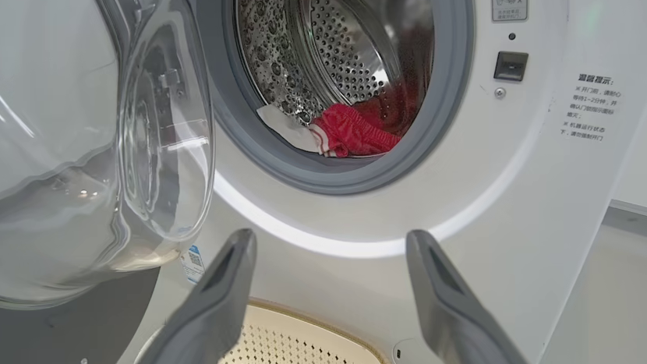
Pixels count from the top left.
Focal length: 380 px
deeper object, pixel x=333, y=235 vs pixel x=475, y=33 - Pixel x=333, y=235.
distant one of pixel x=277, y=351, pixel x=441, y=97 - Pixel x=277, y=351.
larger camera distance pixel x=298, y=45 or pixel x=452, y=118 - Pixel x=298, y=45.
true distance pixel x=441, y=97 to pixel x=298, y=45 - 489 millimetres.
pixel x=394, y=290 range from camera - 436 millimetres.
pixel x=277, y=351 ↔ pixel x=475, y=33 distance - 444 millimetres.
